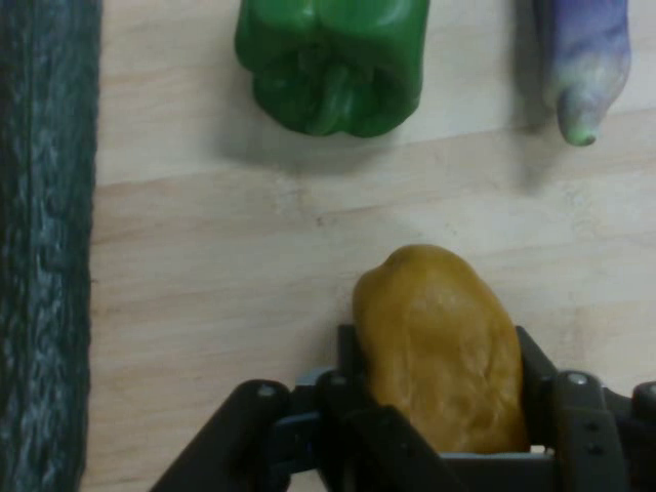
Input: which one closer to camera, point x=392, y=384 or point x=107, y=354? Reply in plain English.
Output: The nearer one is point x=392, y=384.
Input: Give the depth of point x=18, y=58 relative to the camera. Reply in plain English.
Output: Somewhere near 8.9 inches.
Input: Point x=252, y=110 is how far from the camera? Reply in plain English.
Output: About 9.7 inches.
